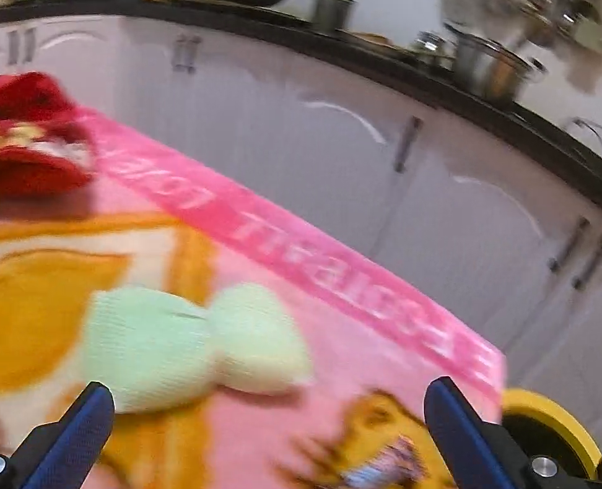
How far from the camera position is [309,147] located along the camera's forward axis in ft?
3.017

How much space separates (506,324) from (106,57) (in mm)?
1564

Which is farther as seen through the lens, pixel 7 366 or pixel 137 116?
pixel 137 116

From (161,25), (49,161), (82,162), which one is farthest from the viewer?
(161,25)

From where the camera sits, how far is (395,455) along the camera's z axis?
195 millimetres

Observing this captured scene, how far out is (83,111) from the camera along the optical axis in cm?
52.7

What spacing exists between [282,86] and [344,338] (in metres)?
0.785

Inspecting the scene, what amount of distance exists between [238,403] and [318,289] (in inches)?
5.45

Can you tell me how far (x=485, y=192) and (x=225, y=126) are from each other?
73.2 centimetres

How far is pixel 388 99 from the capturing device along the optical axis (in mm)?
763

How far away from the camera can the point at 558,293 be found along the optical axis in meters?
0.646

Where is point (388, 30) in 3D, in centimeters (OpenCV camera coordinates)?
(32.8, -77.5, 119.6)

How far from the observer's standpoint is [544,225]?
2.090 ft

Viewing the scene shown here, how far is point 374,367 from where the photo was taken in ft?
0.883

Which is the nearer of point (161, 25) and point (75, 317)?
point (75, 317)

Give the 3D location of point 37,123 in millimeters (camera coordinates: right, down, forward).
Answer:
(-239, -121, 280)

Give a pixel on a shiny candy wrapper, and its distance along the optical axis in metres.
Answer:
[379, 475], 0.180 metres

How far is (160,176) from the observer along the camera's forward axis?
1.345 feet

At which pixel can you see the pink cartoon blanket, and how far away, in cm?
(240,447), 18.6 cm
